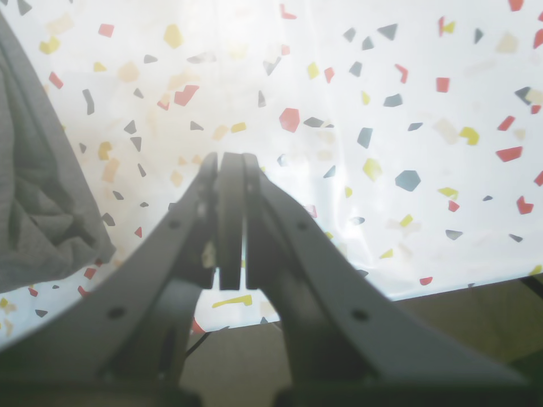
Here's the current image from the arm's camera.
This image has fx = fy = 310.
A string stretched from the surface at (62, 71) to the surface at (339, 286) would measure 20 cm.
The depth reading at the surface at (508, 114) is 19 cm.
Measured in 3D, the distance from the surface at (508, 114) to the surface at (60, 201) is 28 cm.
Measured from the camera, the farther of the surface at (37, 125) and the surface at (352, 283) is the surface at (37, 125).
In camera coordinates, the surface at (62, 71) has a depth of 17 cm.
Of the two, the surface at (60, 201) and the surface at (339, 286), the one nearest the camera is the surface at (339, 286).
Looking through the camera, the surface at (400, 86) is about 19 cm away.
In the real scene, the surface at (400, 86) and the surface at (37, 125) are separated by 22 cm, point to point.
